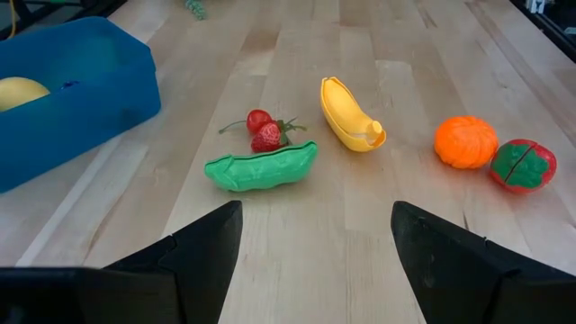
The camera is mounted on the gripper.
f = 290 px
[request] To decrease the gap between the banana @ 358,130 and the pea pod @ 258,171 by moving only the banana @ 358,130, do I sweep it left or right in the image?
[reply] Left.
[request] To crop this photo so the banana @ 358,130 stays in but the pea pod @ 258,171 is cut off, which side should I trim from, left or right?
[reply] Left.
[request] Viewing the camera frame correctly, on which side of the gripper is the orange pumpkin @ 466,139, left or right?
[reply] Right.
